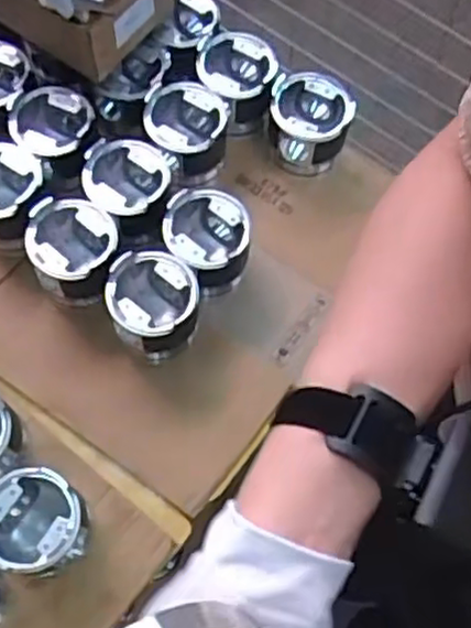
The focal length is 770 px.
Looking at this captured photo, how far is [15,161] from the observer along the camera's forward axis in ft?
2.965

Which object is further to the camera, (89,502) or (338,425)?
(89,502)

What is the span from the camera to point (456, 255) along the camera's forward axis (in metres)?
0.409

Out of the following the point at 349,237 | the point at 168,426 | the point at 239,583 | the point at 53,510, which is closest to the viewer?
the point at 239,583

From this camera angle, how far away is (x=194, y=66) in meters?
0.977

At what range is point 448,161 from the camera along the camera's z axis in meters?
0.402

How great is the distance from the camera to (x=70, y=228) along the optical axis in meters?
0.896

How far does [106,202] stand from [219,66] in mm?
252

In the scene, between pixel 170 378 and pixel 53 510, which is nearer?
pixel 53 510

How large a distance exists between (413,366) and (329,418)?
0.090 m

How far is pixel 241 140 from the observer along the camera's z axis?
1016 mm

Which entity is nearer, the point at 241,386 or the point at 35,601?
the point at 35,601

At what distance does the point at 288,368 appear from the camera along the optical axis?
91.9 centimetres

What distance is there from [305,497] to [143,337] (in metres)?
0.512

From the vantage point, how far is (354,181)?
103.6cm

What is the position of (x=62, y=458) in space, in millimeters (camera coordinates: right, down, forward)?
(-197, 165, 872)

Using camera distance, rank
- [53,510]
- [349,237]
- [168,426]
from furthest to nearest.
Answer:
1. [349,237]
2. [168,426]
3. [53,510]

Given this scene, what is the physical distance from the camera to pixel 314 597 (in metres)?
0.331

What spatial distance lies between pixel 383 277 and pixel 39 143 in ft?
2.012

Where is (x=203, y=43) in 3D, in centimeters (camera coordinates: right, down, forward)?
(-4.0, -33.6, 96.9)

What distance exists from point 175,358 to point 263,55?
0.401 meters

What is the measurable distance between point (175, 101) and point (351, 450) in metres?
0.689

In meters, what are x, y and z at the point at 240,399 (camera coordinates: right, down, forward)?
(0.006, 0.101, 0.900)
